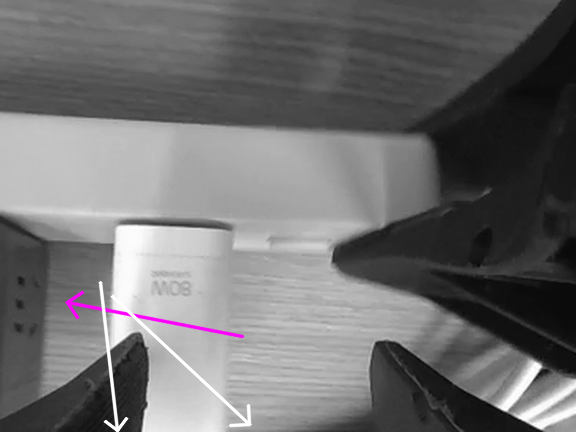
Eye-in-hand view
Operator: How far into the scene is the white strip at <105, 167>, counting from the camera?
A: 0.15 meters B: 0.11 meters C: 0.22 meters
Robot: A
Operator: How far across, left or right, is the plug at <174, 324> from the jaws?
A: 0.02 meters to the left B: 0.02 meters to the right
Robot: A
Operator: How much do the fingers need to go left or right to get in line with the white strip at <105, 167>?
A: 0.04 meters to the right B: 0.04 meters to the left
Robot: B
